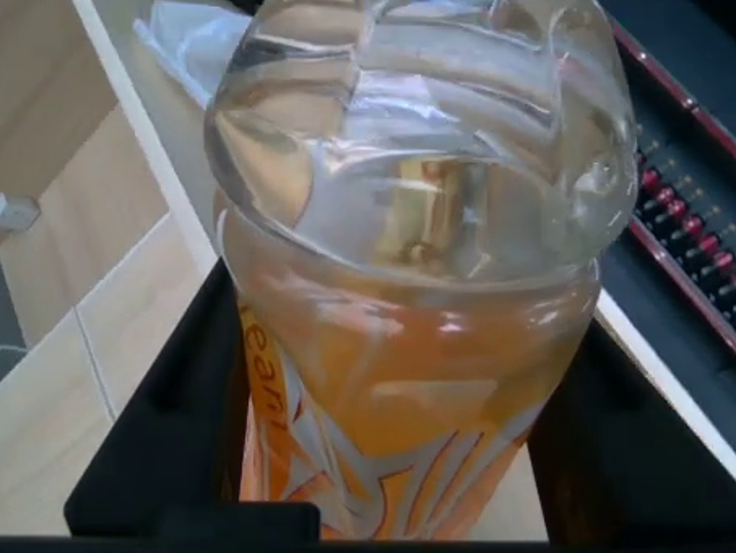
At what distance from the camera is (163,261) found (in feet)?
1.238

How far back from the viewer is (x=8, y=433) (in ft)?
1.584

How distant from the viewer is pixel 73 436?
42.5 centimetres

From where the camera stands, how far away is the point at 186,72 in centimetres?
46.5

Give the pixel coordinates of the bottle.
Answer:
(416, 306)

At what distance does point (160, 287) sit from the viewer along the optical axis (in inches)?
14.85

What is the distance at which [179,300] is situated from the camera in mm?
367

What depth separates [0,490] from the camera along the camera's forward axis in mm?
484

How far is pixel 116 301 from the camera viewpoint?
405 mm
